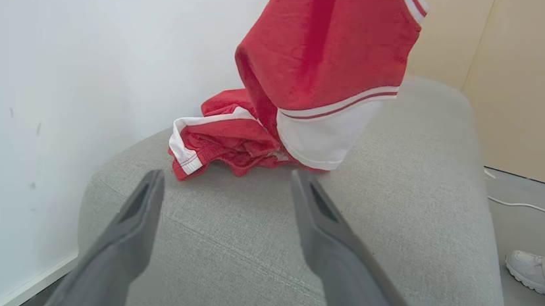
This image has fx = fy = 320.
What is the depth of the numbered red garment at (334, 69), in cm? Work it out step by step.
True size ≈ 14.4 cm
Endpoints: (259, 18), (384, 103)
Size in pixels = √((384 − 259)² + (103 − 18)²) = 151 px
Depth = focal length × true size ÷ size in pixels = 320 × 14.4 ÷ 151 = 30.5 cm
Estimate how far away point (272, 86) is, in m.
0.316
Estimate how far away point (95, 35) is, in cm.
53.4
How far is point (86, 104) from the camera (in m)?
0.561
